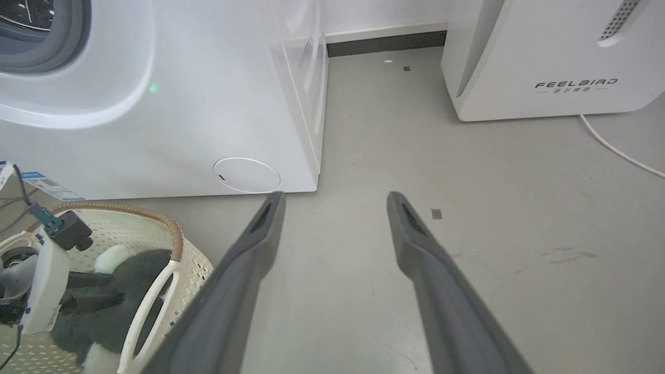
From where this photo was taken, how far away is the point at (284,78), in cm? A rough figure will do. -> 31
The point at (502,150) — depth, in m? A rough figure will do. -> 0.52
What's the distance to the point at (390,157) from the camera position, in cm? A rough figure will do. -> 55
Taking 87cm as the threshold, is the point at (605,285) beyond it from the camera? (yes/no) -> No.
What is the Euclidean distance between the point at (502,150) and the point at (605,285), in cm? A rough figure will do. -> 28
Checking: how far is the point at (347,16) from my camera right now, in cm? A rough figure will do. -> 71
